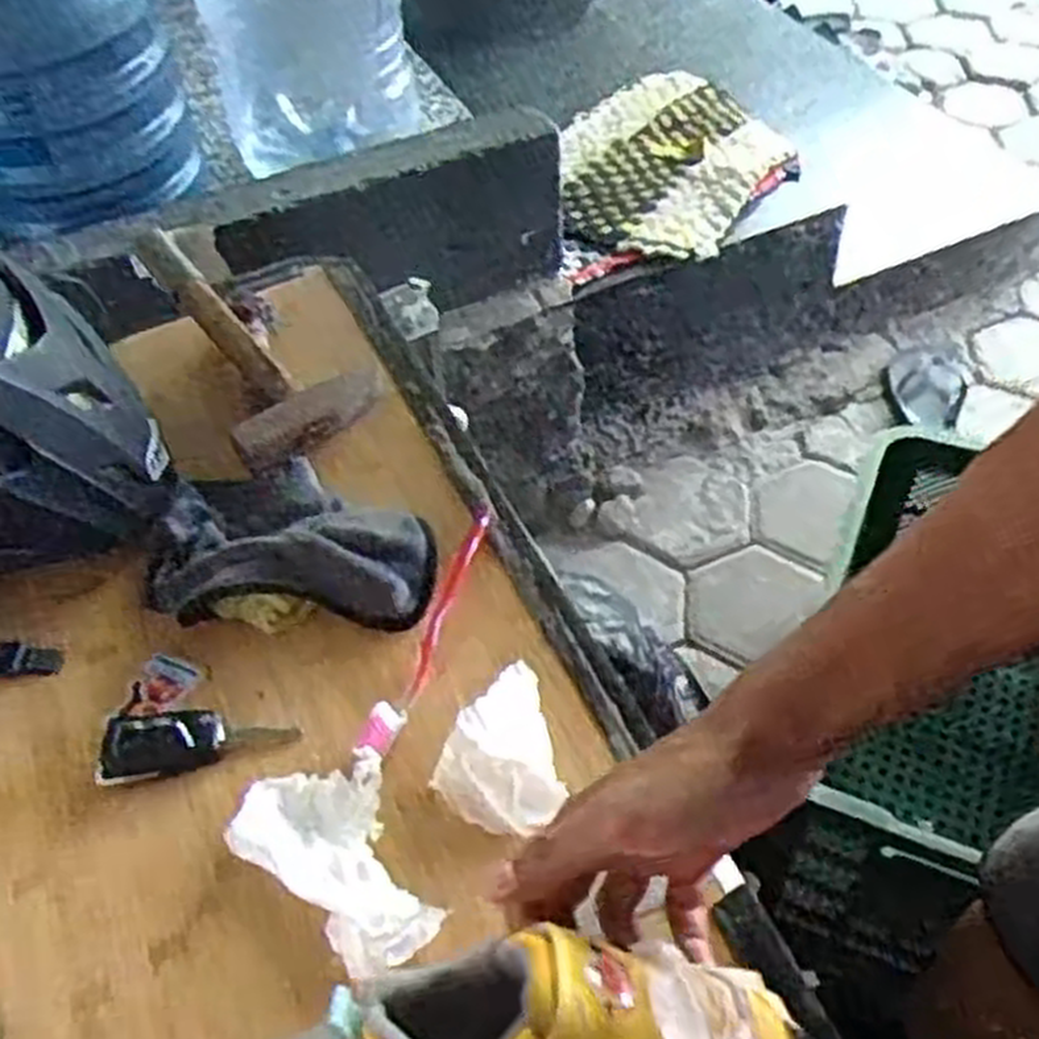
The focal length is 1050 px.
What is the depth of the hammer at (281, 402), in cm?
77.9
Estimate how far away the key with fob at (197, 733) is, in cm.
62.8
